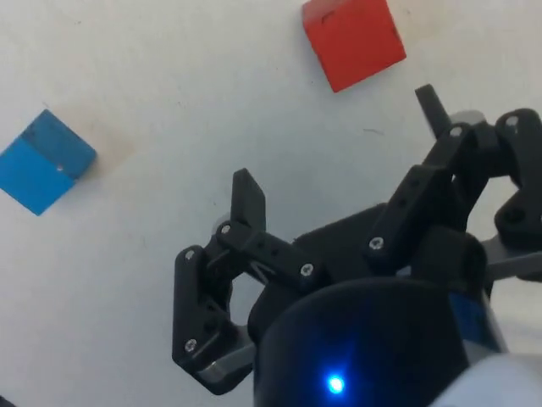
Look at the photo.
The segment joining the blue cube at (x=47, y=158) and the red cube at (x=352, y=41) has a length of 22.9 centimetres.
